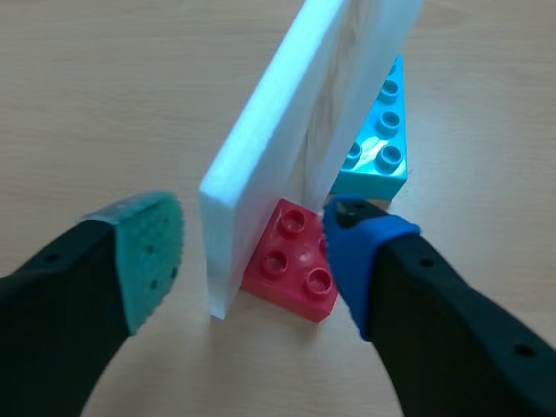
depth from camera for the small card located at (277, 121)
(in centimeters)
Close to 8 cm.
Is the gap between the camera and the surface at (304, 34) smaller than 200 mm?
yes
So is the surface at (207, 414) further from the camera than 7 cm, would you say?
yes
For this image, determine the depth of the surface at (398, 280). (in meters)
Its depth is about 0.08 m.
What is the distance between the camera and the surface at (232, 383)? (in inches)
Somewhere near 6 in.
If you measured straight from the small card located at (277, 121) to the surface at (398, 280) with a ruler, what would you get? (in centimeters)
They're about 4 cm apart.
